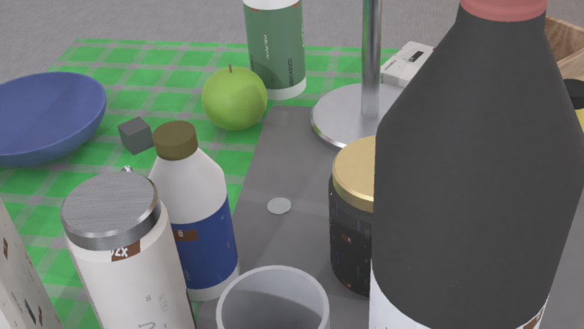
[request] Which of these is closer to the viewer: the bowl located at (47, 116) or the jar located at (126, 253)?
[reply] The jar.
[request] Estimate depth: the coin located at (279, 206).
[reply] 22.6 inches.
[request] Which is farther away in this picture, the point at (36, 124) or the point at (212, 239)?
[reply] The point at (36, 124).
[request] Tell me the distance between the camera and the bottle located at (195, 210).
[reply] 17.1 inches.
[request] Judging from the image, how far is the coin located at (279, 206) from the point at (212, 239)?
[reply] 5.0 inches.
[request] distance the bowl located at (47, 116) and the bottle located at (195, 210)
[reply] 14.5 inches.
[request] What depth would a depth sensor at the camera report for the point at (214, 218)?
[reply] 17.7 inches.
